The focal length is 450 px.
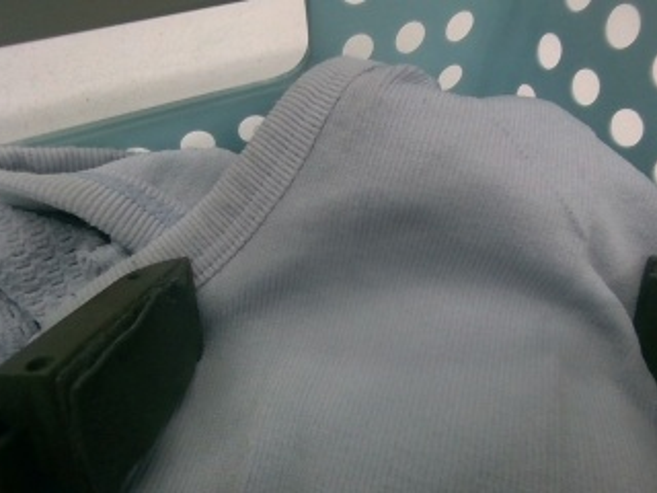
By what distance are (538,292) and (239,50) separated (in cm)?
16.6

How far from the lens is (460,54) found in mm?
122

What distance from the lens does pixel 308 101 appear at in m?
0.090

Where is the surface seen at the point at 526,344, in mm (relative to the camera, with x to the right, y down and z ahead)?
(34, 17, 74)

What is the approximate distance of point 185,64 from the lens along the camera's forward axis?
7.43 inches

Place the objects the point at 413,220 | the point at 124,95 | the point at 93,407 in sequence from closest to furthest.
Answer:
the point at 93,407 < the point at 413,220 < the point at 124,95

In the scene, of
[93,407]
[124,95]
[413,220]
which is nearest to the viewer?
[93,407]

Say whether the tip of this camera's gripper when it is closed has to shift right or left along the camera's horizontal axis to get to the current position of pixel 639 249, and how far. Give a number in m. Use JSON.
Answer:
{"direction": "right", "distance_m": 0.038}

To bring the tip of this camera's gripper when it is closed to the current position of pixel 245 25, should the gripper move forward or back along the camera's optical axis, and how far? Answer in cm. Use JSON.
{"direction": "forward", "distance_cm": 9.0}

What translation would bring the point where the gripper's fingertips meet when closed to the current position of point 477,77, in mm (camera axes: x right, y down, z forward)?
(24, -58, 16)

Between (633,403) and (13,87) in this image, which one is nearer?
(633,403)

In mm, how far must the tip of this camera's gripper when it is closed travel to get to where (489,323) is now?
37

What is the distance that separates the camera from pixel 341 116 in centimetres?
8.7

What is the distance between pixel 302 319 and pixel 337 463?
0.085 feet

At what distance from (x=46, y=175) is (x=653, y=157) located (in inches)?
5.01

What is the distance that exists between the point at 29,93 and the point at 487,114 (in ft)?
0.584

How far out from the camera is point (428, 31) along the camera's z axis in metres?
0.113

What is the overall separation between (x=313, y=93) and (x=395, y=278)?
40 mm

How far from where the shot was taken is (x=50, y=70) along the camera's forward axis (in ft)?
0.615

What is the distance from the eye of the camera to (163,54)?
19.2 centimetres

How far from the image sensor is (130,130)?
9.8 cm

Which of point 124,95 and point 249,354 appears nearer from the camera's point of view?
point 249,354

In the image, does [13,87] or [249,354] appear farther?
[13,87]

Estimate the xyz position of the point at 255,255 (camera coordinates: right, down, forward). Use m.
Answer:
(-0.014, 0.002, 0.086)

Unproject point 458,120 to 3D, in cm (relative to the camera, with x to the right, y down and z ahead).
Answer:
(2.6, -2.5, 8.5)

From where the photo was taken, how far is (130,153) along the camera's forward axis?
99 mm
